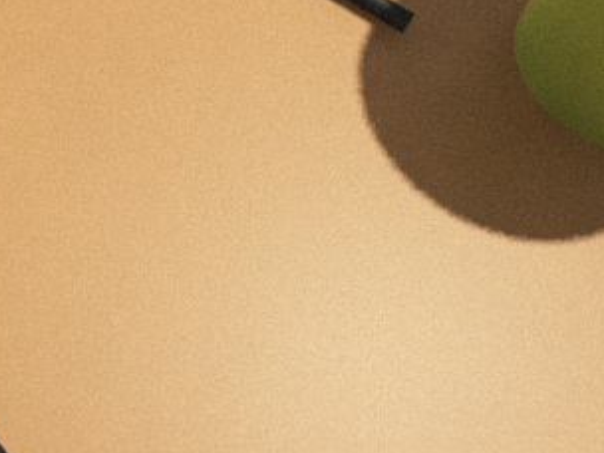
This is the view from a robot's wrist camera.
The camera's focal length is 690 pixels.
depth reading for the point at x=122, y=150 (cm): 17.0
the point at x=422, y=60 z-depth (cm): 20.1
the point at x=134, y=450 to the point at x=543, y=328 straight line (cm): 10.0
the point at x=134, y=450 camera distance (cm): 14.6
